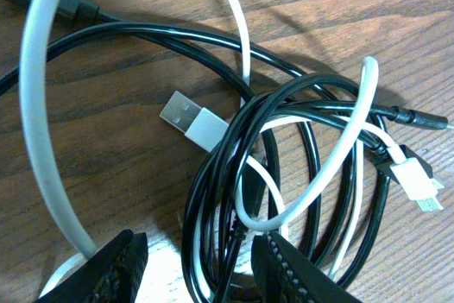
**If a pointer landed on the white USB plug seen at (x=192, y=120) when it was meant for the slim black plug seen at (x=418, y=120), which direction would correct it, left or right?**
Right.

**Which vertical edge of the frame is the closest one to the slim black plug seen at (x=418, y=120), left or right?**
Right.

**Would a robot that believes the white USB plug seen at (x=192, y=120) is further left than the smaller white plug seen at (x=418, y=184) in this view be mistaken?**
No.

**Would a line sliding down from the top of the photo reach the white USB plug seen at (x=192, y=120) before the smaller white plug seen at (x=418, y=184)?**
Yes.

